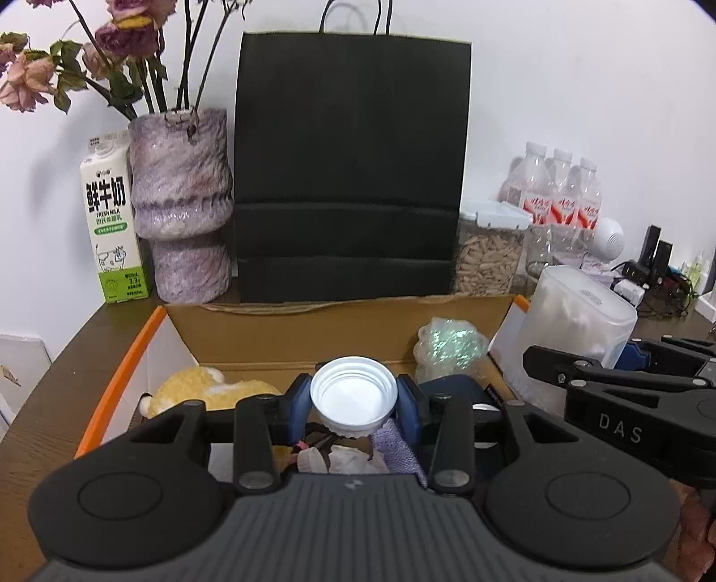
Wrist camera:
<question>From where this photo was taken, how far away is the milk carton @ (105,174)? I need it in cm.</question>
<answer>About 31.3 cm from the camera.</answer>
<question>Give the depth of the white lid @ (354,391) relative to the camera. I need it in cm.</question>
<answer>I'd say 14.5 cm.</answer>
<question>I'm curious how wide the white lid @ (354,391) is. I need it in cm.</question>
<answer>3.7 cm, roughly.</answer>
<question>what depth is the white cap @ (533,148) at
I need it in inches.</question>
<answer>Roughly 16.0 in.</answer>
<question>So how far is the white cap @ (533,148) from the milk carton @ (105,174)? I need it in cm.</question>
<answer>The distance is about 58.7 cm.</answer>
